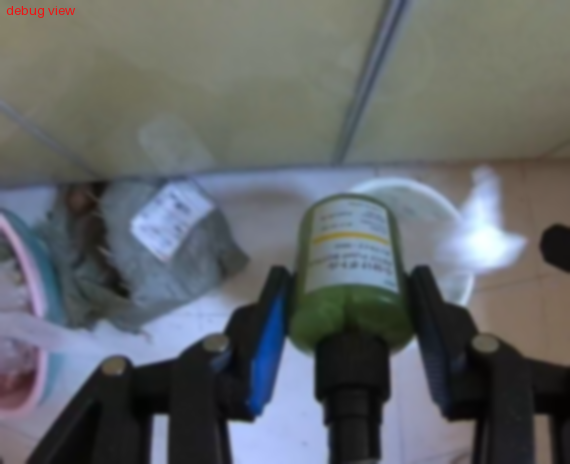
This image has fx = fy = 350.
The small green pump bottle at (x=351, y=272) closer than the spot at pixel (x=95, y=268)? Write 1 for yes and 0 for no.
1
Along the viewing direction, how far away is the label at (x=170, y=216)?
463 millimeters
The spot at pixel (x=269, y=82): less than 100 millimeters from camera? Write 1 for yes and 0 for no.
0
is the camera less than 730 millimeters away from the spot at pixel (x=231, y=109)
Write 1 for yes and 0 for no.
1
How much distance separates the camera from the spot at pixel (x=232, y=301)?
496 millimeters
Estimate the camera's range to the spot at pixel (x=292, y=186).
510 millimeters
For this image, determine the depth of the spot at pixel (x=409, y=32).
195 millimeters
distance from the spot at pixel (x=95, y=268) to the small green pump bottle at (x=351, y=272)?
467 millimeters
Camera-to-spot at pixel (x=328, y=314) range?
99 millimeters
